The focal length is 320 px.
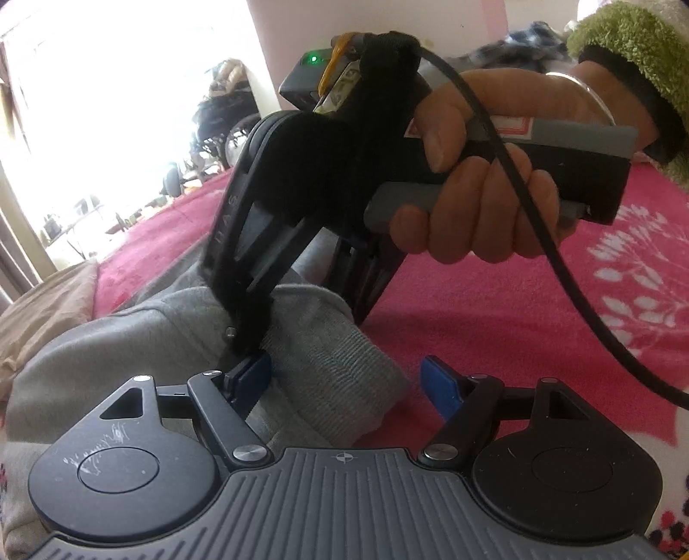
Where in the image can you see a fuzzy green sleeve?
(633,52)

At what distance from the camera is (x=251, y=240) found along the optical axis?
137 mm

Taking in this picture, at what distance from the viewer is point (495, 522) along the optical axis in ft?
0.134

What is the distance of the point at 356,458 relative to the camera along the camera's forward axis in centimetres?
6.1

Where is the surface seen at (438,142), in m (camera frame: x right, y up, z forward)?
(0.037, 0.058, 0.120)

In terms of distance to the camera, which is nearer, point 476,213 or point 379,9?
point 476,213

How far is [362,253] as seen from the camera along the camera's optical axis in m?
0.176

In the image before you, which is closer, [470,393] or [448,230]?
[470,393]

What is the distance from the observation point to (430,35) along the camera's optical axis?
140.3 cm

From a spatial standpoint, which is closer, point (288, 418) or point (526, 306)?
point (288, 418)

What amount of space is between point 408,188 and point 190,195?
1.864ft

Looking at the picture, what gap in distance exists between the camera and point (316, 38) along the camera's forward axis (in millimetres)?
1432

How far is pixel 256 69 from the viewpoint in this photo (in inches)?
58.65

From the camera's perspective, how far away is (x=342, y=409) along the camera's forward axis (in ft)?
0.434

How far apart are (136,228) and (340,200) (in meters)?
0.552

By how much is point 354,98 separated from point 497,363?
15.6 cm

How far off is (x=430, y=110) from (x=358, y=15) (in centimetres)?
203.5

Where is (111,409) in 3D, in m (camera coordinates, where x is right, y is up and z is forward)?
(-0.065, -0.035, 0.067)

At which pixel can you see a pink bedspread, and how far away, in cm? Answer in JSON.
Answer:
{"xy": [495, 310], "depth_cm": 19.1}
